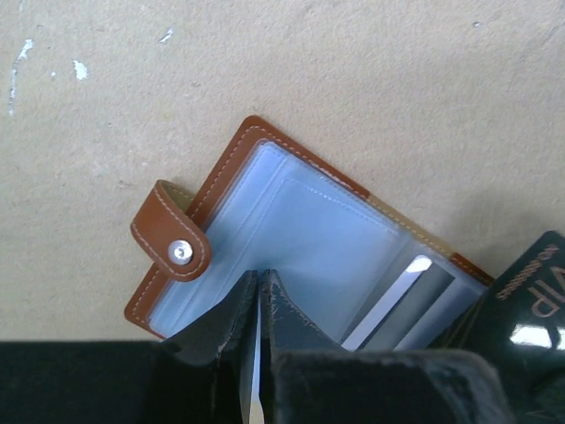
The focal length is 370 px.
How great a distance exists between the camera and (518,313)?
0.12m

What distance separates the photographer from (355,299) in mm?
151

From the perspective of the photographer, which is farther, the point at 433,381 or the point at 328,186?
the point at 328,186

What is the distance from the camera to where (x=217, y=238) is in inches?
5.66

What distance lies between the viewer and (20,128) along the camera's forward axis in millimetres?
146

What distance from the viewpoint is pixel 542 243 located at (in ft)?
0.40

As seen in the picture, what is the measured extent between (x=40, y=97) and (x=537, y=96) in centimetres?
19.6

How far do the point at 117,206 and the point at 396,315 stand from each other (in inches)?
4.92

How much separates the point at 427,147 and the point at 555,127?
0.05 metres

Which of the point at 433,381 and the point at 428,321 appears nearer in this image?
the point at 433,381

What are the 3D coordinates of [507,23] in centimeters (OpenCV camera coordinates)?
(8.4, -7.1, 13.7)

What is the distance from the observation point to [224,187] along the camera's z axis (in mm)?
141

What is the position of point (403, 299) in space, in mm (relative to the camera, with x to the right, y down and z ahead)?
(50, 36, 149)

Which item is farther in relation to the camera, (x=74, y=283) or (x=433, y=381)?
(x=74, y=283)

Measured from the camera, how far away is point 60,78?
5.58 inches

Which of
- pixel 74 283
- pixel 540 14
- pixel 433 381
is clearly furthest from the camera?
pixel 74 283

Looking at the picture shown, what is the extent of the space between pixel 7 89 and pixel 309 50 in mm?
120

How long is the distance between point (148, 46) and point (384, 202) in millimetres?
112

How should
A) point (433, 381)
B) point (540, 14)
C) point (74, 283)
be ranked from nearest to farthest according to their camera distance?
point (433, 381)
point (540, 14)
point (74, 283)

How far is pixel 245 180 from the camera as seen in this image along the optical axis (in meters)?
0.14

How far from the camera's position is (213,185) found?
14.1 cm

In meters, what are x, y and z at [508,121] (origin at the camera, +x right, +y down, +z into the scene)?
(0.089, -0.036, 0.145)

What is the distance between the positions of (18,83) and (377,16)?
0.464 feet
